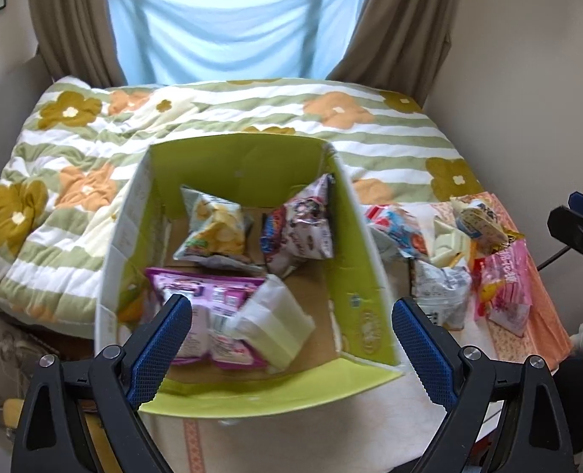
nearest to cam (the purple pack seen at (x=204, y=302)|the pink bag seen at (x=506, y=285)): The purple pack
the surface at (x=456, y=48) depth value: 0.844 m
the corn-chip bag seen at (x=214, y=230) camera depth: 0.284 m
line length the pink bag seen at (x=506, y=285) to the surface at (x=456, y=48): 1.237 m
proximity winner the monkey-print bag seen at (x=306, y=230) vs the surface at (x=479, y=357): The surface at (x=479, y=357)
